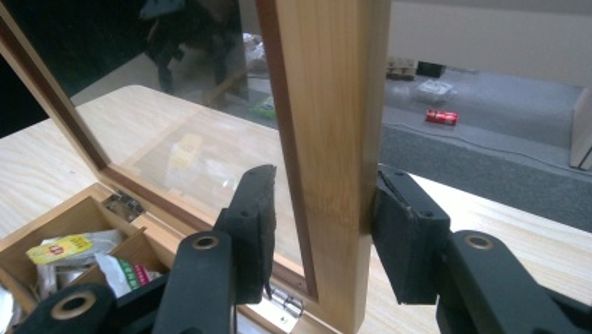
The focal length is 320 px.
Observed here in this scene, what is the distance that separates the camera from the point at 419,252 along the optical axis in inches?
2.84

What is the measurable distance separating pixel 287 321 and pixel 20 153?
0.476 metres

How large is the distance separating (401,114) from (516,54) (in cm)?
56.3

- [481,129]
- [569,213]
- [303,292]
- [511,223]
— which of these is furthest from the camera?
[481,129]

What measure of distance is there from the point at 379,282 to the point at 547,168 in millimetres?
1407

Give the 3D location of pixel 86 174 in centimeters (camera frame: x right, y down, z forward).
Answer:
(-26.1, 0.9, 38.7)

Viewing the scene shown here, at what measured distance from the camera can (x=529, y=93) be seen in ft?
5.798

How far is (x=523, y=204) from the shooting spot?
3.737 ft

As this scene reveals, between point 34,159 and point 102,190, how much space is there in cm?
26.6

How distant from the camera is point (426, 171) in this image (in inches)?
51.50

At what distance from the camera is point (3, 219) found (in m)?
0.336

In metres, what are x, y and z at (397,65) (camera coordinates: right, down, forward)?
(0.633, -0.635, 1.972)

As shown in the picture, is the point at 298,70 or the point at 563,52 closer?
the point at 298,70

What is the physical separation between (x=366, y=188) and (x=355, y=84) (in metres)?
0.030

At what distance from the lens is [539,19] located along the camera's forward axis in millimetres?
1116

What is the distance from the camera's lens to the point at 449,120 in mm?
1548

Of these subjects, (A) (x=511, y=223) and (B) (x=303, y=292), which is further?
(A) (x=511, y=223)

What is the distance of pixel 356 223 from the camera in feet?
0.272

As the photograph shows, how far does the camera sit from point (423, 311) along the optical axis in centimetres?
23.2

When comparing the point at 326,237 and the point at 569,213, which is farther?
the point at 569,213

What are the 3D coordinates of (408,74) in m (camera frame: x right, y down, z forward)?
(0.704, -0.579, 1.969)

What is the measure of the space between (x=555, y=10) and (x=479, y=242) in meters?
1.433

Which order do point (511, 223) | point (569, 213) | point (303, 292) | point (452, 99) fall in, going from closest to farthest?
point (303, 292)
point (511, 223)
point (569, 213)
point (452, 99)
